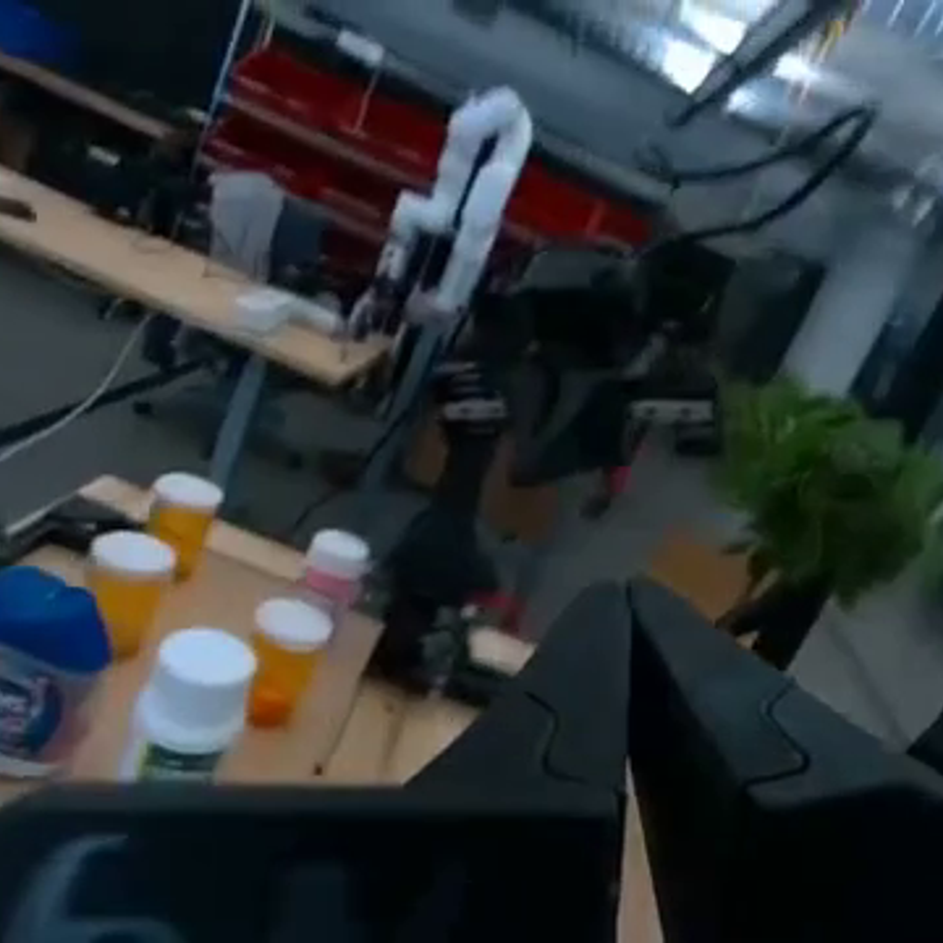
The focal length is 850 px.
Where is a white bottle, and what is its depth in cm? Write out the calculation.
Position in the image: (189, 708)
Endpoints: (141, 697), (242, 722)
Size in the image = √((242 - 141)² + (722 - 697)²) = 104 px
Real size ≈ 4.5 cm
Distance = focal length · real size / size in the image = 850 · 4.5 / 104 = 36.8 cm
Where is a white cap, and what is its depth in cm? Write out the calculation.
Position in the image: (294, 624)
Endpoints: (258, 624), (331, 624)
Size in the image = 331 - 258 = 73 px
Real size ≈ 4.3 cm
Distance = focal length · real size / size in the image = 850 · 4.3 / 73 = 50.1 cm
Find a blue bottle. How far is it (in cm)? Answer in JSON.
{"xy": [19, 664], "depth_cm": 37.1}
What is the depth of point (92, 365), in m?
3.565
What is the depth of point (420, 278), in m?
2.542
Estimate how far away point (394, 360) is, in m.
2.729
